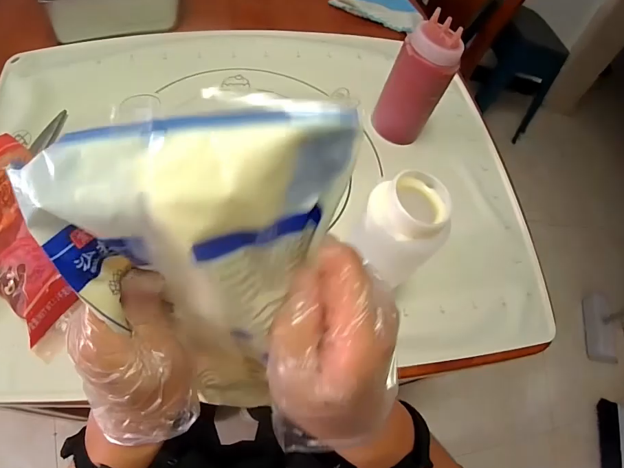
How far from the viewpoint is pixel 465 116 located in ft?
1.927

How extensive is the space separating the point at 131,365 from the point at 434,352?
12.89 inches

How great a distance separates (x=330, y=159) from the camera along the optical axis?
14.4 cm

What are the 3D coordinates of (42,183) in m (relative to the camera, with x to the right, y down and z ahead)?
(-0.095, -0.021, 0.129)

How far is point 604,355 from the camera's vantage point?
4.593 ft

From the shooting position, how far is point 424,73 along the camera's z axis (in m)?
0.431

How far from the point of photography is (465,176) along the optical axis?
536 mm

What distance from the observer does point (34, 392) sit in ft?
0.985

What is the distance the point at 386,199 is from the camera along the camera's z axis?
1.013ft

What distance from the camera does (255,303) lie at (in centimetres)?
16.6

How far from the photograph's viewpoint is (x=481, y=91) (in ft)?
5.543

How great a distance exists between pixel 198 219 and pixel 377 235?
20.2 centimetres

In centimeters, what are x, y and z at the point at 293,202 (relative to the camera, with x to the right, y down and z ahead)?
(-0.7, -1.1, 14.8)

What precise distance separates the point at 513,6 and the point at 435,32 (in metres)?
1.098

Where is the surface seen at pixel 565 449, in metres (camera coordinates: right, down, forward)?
(1.009, 0.758, 1.245)
